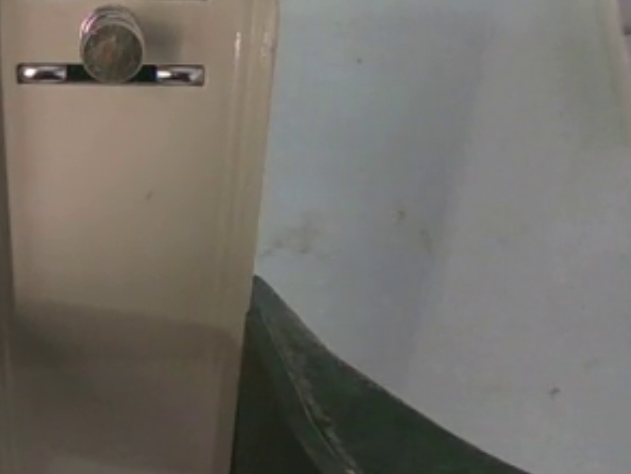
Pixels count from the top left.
> Depth of the spot at pixel (72, 87) from the viewer? Measure in centimeters. No need to be exact.
11 centimeters
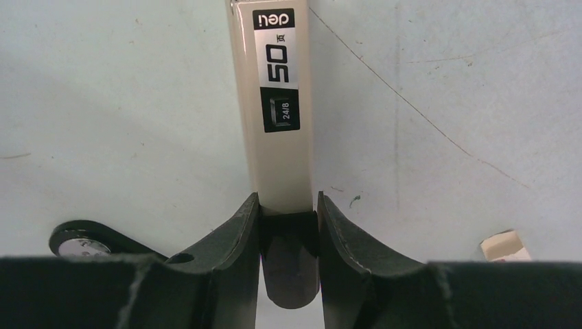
> Depth of the spot at pixel (353, 147) from the viewer? Measure in centimeters. No need to be exact.
17 centimeters
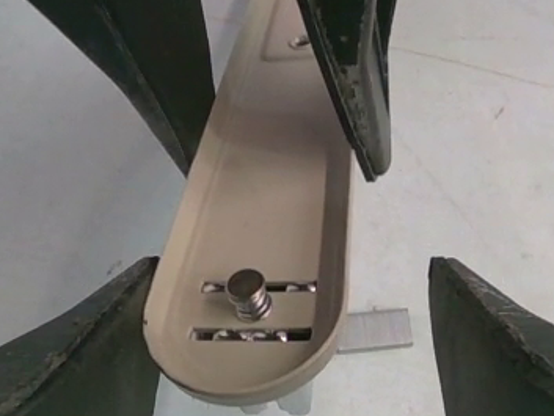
> Depth of the spot at pixel (32, 306) from the viewer? Measure in centimeters. No need to be exact.
25 centimeters
